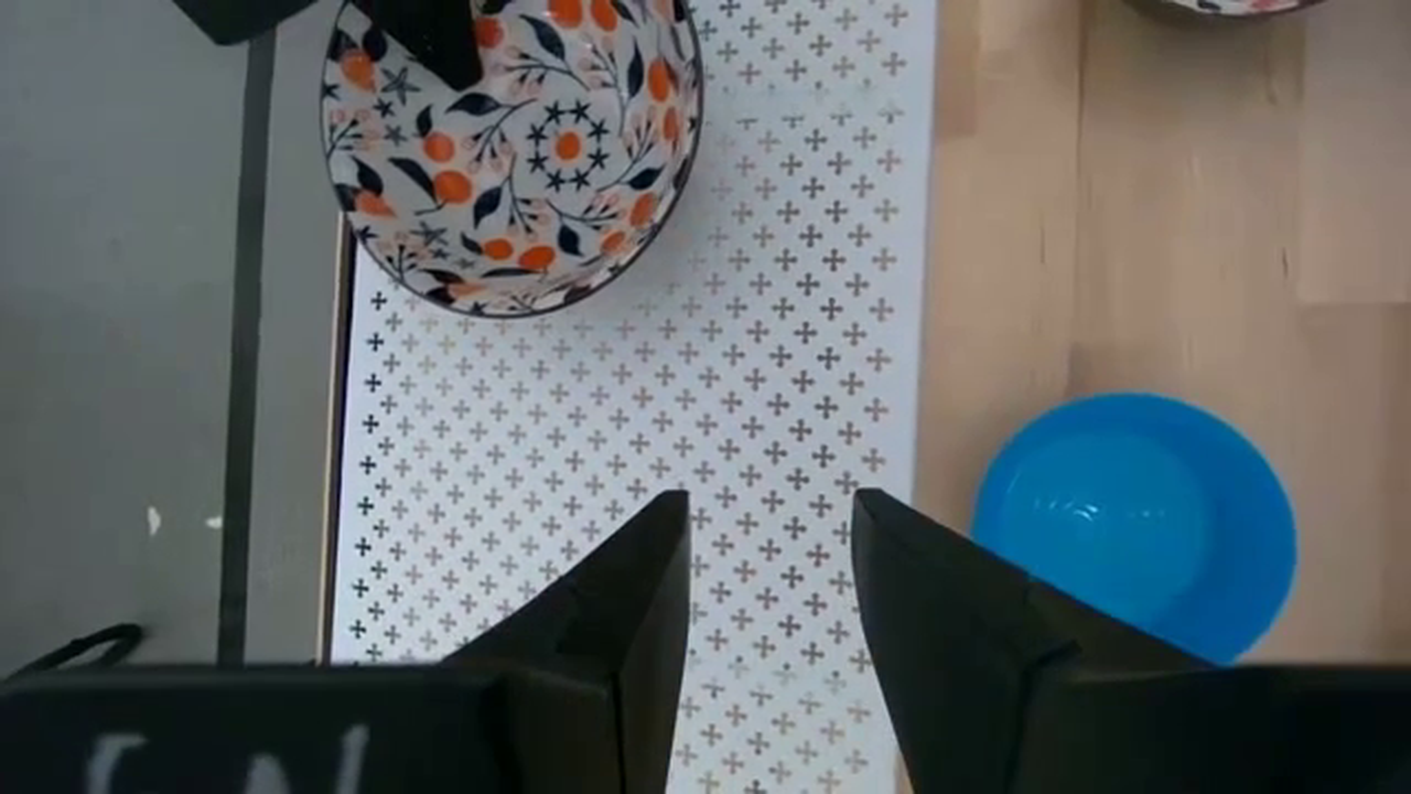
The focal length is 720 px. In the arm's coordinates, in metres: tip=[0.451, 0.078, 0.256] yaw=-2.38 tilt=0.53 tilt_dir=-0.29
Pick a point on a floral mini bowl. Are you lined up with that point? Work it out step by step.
Floral mini bowl: at (512, 179)
Where the gripper would land: (854, 503)
Error right in the image ~ -0.114 m
Error up in the image ~ 0.113 m
Image right, in the arm's axes = (cos(yaw), sin(yaw)) = (cos(-2.38), sin(-2.38)) = (-0.724, -0.690)
Image up, in the arm's axes = (-sin(yaw), cos(yaw)) = (0.690, -0.724)
Move = error right * image right + error up * image up = -0.114 * (-0.724, -0.690) + 0.113 * (0.690, -0.724) = (0.161, -0.003) m
Goal = tip + move = (0.451, 0.078) + (0.161, -0.003) = (0.612, 0.075) m
Distance to move = sqrt(0.161**2 + (-0.003)**2) = 0.161 m
Lined up (within 0.02 m)? 0.161 >= 0.02, so no
